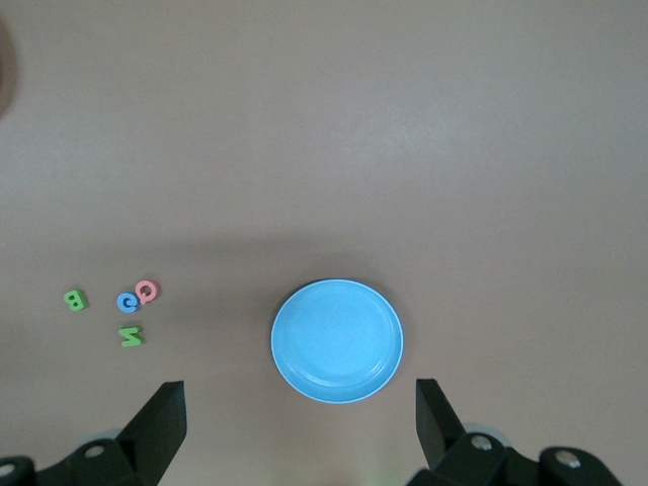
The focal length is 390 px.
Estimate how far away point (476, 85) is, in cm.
54.1
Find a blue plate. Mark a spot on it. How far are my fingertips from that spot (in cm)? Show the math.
Where the fingertips would meet: at (300, 387), depth ≈ 16.4 cm
Blue plate: at (336, 339), depth ≈ 60.7 cm
Forward = object depth − fingertip depth = 60.7 − 16.4 = 44.3 cm
Right of the fingertips ≈ 2.7 cm
Down from the fingertips ≈ 8.7 cm
Distance = √(forward² + right² + down²) = √(44.3² + 2.7² + 8.7²) = 45.2 cm
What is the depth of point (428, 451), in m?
0.13
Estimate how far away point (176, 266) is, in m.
0.60
